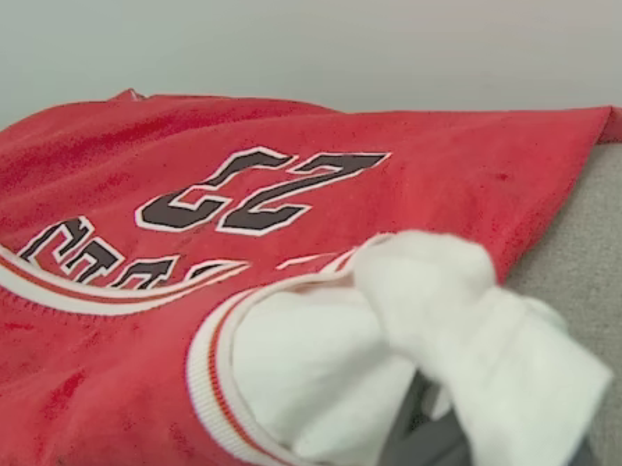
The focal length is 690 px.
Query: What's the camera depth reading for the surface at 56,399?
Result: 9.6 inches
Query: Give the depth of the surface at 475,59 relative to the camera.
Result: 19.0 inches
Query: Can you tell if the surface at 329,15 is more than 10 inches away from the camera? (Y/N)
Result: Y
